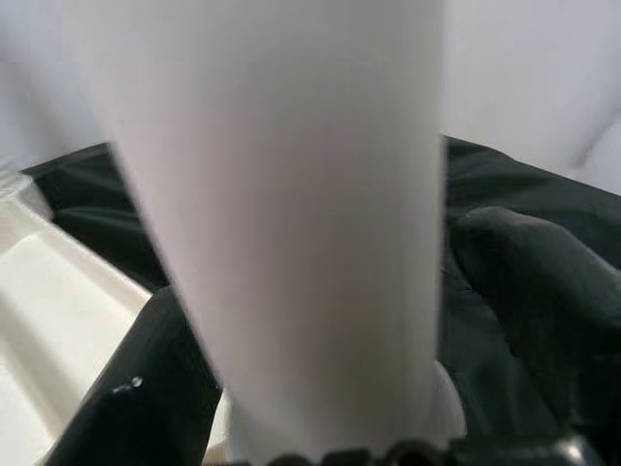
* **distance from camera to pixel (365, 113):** 62 mm
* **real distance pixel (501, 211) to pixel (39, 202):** 332 mm
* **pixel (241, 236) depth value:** 58 mm
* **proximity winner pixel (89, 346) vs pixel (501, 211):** pixel (501, 211)
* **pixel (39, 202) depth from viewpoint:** 302 mm
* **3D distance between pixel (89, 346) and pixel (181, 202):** 197 mm
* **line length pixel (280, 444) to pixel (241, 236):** 41 mm
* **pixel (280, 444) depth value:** 72 mm
